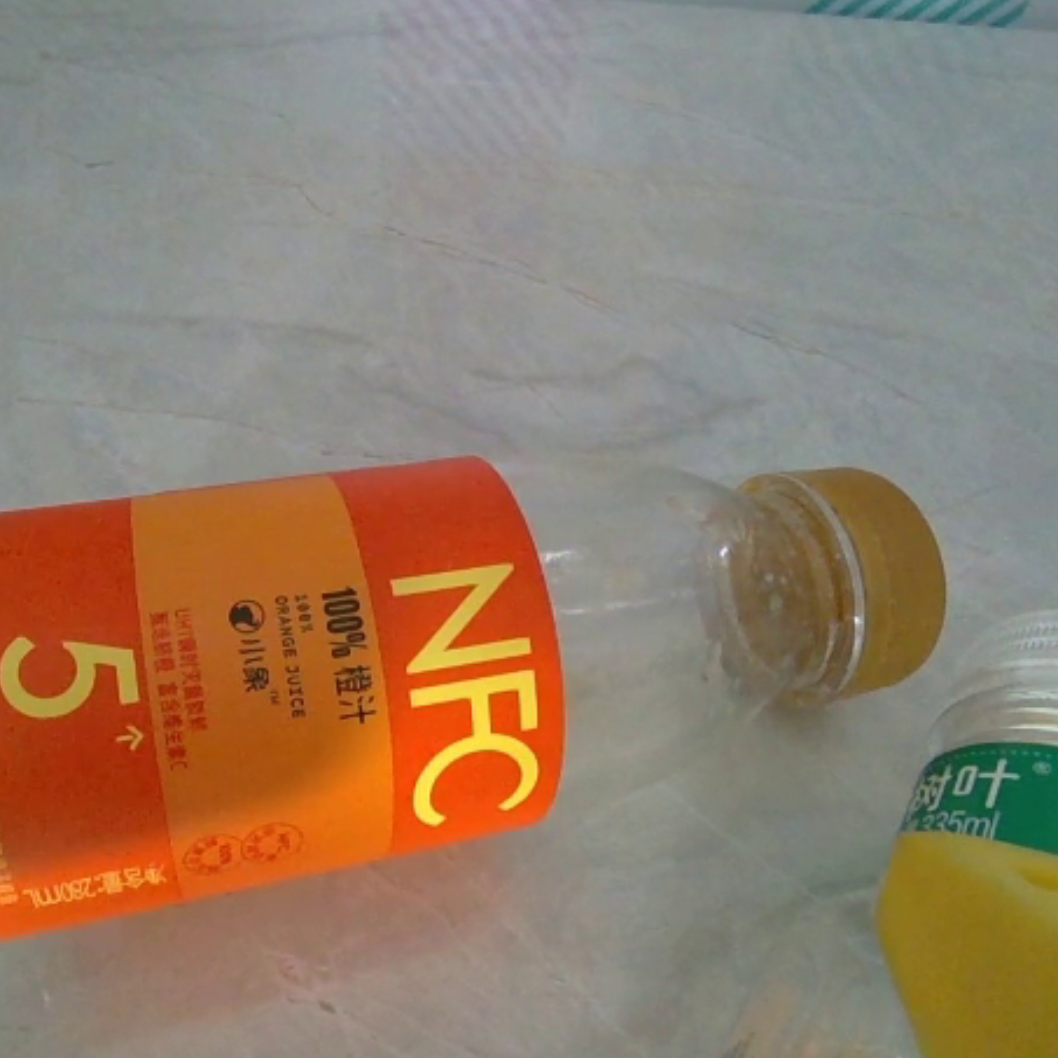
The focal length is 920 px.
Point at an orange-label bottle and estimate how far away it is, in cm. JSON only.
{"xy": [209, 690], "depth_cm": 10.9}
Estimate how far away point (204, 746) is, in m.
0.109
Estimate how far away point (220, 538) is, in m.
0.117
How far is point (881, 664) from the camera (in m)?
0.148
